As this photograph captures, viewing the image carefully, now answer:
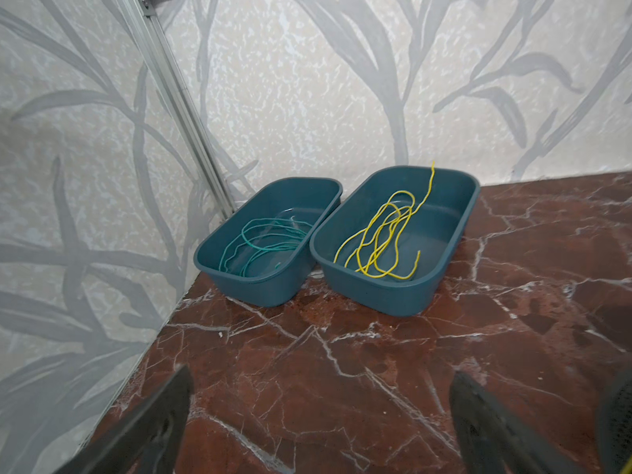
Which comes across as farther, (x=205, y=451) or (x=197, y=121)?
(x=197, y=121)

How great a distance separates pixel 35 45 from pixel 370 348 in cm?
50.7

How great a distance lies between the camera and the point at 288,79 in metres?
0.465

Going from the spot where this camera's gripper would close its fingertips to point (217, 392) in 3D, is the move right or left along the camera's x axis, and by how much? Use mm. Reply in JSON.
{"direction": "left", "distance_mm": 108}

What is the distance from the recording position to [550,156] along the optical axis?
0.461 meters

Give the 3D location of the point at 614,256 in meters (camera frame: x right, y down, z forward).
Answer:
(0.351, 0.022, 0.307)

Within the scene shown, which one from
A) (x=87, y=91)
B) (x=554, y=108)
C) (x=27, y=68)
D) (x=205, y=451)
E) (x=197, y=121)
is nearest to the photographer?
(x=205, y=451)

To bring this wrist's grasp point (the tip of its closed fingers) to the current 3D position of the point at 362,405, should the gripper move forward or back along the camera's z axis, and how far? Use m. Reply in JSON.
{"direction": "forward", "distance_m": 0.155}

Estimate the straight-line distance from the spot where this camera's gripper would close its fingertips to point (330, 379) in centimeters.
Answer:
20.0

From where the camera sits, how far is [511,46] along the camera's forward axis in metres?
0.389

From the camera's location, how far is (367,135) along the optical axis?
1.632 feet

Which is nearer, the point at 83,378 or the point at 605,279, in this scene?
the point at 605,279

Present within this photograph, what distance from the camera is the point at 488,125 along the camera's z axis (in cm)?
45.2

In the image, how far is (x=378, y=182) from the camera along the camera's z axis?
1.467 feet

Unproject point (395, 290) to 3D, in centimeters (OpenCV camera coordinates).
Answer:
(8.0, 5.1, 26.6)

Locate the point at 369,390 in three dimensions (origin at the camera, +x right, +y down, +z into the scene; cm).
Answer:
(5.2, 13.9, 25.8)

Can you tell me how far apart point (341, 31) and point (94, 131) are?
38.6 cm

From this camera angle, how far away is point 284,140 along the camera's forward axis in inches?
20.79

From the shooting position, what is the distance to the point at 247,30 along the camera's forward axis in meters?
0.434

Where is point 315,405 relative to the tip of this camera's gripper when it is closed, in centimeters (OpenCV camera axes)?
(-0.1, 10.2, 16.4)

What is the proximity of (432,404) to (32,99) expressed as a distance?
0.525 meters

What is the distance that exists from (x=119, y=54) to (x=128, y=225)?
0.247 metres

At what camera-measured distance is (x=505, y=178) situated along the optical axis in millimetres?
495

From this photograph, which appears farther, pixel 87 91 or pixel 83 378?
pixel 87 91

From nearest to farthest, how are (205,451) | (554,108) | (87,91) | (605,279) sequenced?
(205,451) < (605,279) < (87,91) < (554,108)

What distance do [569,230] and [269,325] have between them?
1.360 feet

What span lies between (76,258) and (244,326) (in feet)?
0.748
